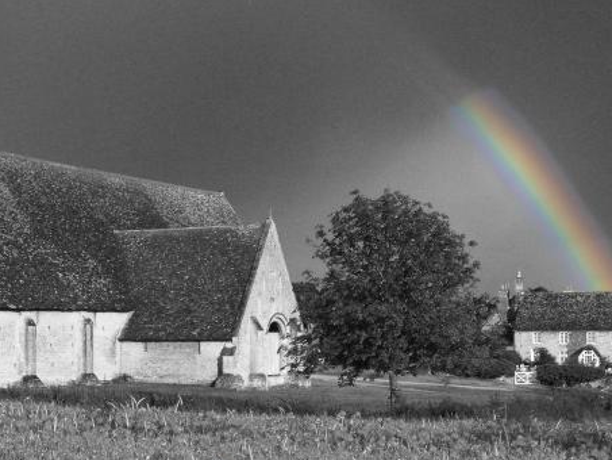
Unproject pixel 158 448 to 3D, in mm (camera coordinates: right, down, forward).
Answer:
(-1844, 2742, 12080)

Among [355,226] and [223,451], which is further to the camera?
[355,226]

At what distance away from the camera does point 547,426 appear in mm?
17842

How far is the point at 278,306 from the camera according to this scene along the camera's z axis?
168ft

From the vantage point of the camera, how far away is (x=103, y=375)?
47083mm

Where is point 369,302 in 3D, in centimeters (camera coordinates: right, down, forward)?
(224, 257, 3506)

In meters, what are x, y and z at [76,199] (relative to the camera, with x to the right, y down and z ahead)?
(-12.85, -1.73, 54.26)

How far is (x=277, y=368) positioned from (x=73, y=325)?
1105 centimetres

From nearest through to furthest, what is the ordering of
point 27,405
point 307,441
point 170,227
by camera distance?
point 307,441 → point 27,405 → point 170,227

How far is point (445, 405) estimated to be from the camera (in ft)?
78.8

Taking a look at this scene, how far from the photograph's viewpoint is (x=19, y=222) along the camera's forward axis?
47475 millimetres

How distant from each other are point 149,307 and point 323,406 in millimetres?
26033

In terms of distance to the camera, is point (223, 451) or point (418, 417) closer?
point (223, 451)

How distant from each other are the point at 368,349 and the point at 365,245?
3.77 metres

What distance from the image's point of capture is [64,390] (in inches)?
1077

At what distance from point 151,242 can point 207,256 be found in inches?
142

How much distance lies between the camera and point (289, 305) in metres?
52.4

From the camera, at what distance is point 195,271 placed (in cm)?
5013

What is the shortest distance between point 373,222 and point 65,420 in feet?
66.4

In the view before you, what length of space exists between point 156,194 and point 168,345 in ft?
57.6

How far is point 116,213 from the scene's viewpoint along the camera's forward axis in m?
56.3

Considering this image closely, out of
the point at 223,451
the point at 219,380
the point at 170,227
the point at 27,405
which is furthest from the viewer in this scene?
the point at 170,227

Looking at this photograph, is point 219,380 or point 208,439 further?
point 219,380
